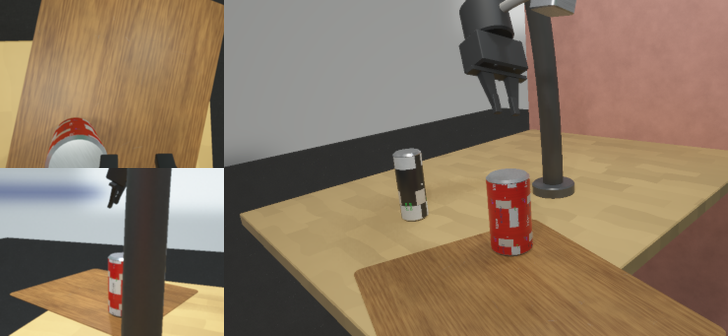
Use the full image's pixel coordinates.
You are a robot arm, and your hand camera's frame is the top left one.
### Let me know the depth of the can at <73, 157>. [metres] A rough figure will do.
around 0.21 m

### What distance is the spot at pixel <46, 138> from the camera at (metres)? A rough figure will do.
around 0.32 m

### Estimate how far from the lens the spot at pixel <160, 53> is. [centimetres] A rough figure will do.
around 36 cm

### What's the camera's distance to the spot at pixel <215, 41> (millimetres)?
around 383 mm

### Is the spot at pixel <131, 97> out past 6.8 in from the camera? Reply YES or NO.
YES

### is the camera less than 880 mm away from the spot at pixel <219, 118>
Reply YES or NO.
NO

